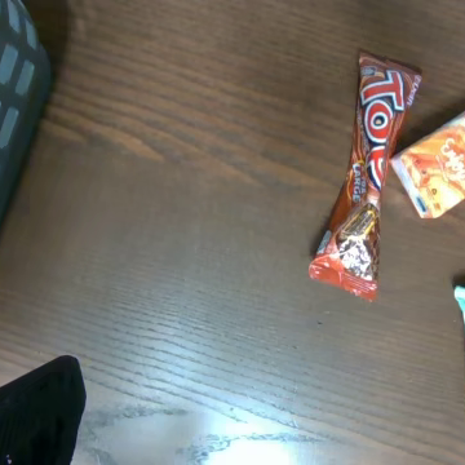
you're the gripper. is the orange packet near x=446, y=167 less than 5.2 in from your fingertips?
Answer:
no
